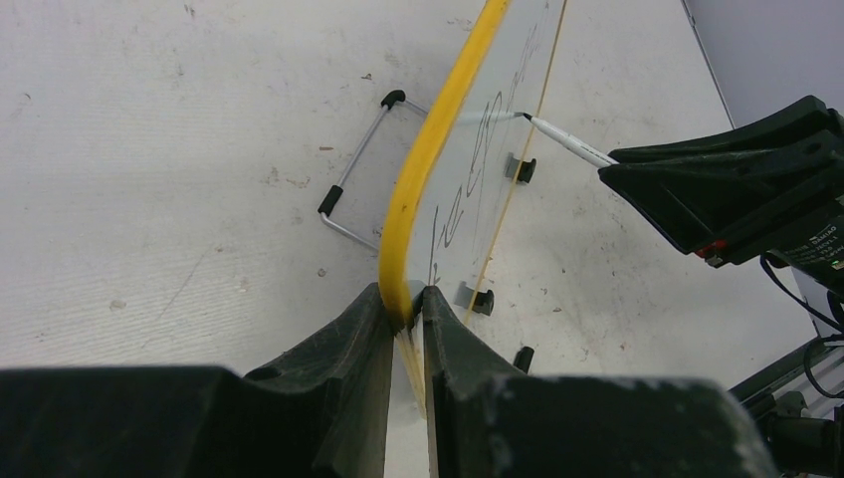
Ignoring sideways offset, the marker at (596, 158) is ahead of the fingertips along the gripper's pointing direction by 16 cm.
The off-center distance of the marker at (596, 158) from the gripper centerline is 13 cm to the right.
